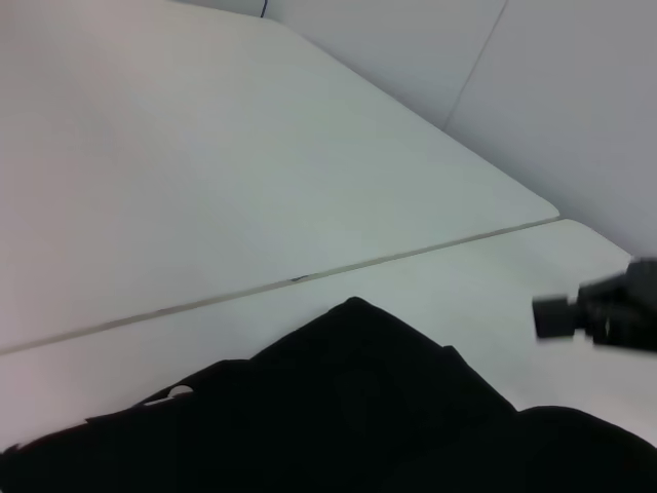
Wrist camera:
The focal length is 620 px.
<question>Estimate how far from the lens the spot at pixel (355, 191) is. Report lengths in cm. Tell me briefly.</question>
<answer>Maybe 59.1 cm.</answer>
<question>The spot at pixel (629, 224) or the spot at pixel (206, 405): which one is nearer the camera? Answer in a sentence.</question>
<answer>The nearer one is the spot at pixel (206, 405).</answer>
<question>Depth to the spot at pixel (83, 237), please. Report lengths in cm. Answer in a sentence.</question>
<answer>I'd say 38.1 cm.</answer>
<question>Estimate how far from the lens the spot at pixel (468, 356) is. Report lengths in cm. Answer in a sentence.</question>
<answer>It's about 43.0 cm away.</answer>
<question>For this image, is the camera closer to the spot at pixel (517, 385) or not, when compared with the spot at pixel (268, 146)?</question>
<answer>Yes</answer>
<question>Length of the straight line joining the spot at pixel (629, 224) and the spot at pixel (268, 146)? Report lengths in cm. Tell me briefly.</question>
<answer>Estimated: 44.9 cm.</answer>
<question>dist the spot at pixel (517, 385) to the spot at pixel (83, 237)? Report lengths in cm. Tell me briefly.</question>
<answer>Somewhere around 29.7 cm.</answer>
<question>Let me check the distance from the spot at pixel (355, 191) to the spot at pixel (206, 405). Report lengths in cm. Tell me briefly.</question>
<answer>33.3 cm</answer>
